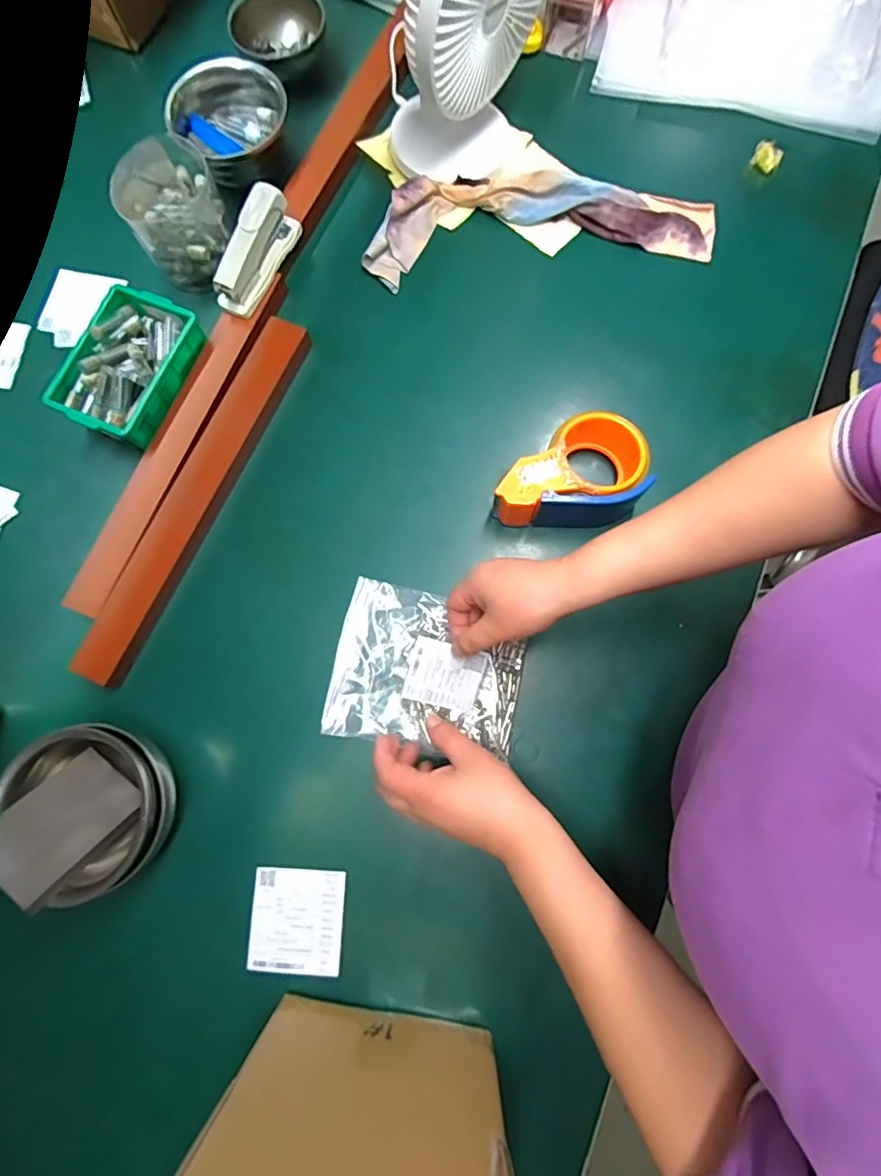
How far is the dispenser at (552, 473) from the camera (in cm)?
48.7
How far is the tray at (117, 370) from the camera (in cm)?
52.1
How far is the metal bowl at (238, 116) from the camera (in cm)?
56.7
